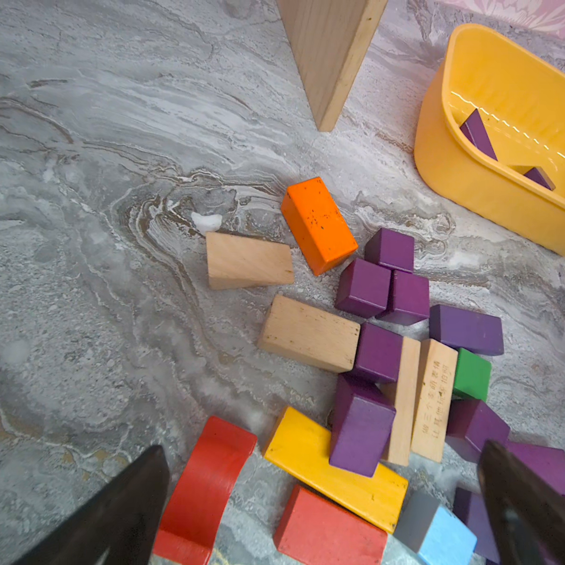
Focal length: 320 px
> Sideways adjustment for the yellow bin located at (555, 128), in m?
right 0.267
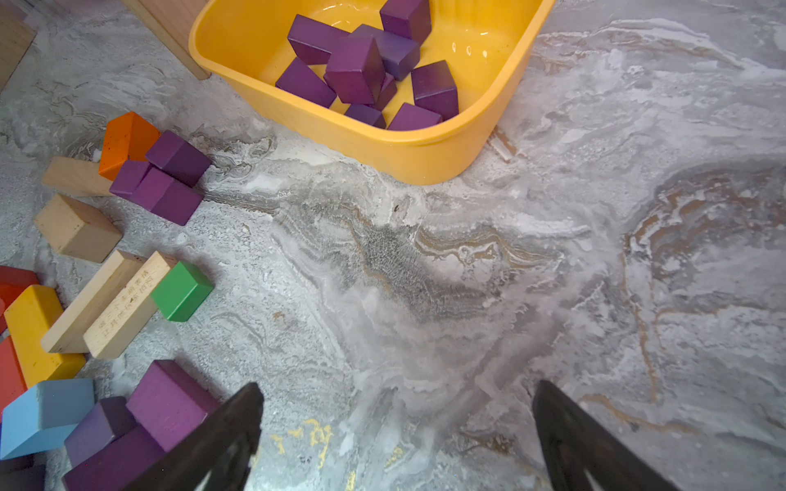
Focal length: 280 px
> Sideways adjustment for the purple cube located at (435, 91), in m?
right 0.027
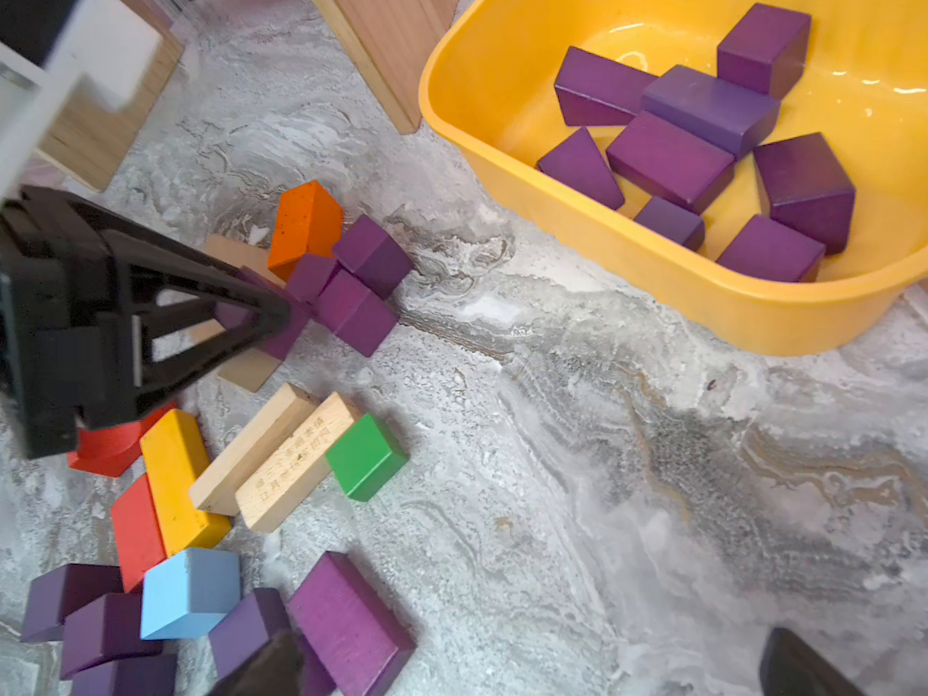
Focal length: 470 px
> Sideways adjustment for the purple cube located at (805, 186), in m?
right 0.114
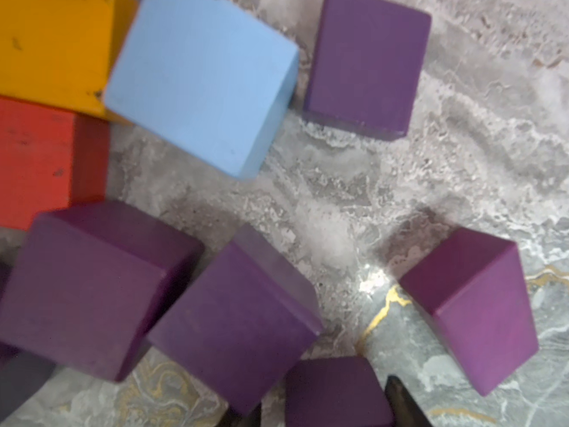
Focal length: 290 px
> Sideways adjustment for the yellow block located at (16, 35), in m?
left 0.071
